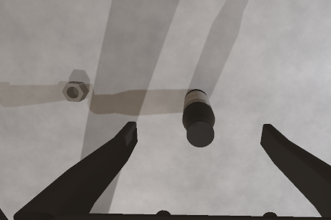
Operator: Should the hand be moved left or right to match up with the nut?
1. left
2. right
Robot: 1
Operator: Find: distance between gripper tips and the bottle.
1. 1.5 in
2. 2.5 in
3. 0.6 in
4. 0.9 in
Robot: 2
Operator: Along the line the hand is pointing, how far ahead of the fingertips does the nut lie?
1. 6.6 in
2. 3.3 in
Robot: 1
